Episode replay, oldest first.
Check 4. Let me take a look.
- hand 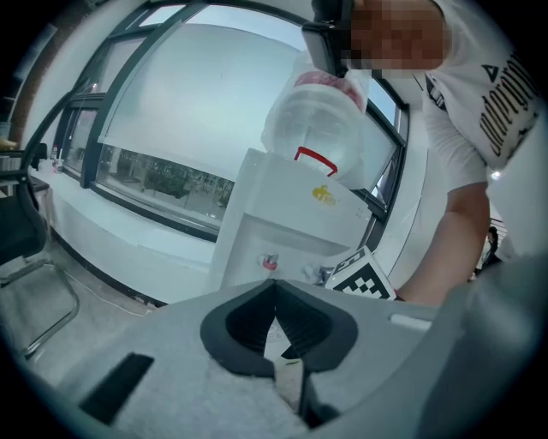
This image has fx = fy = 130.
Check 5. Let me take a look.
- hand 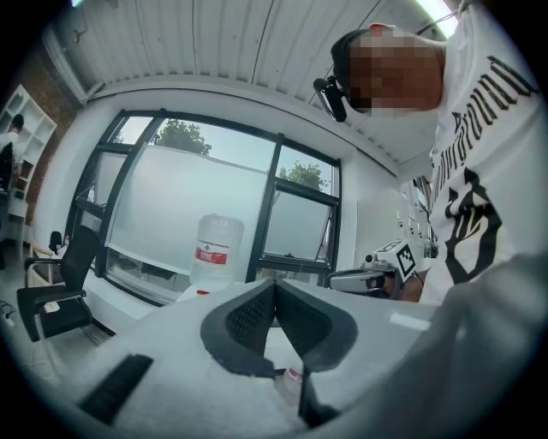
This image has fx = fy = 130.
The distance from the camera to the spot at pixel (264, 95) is 108.6cm.
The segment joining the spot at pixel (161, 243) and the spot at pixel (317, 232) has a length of 167.7cm.
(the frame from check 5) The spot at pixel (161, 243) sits 104.0cm from the camera.
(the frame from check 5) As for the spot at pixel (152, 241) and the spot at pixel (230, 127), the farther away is the spot at pixel (230, 127).
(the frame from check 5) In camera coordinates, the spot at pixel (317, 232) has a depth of 149.8cm.
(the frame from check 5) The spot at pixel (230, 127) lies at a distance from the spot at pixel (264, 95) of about 57.2cm.
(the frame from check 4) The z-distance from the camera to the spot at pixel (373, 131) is 89.7cm.
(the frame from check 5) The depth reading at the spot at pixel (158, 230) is 105.4cm.
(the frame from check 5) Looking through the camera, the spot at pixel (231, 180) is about 130.5cm away.
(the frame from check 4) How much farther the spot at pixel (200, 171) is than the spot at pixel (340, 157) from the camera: 45.6cm.
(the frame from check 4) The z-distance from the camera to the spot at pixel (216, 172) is 74.5cm.
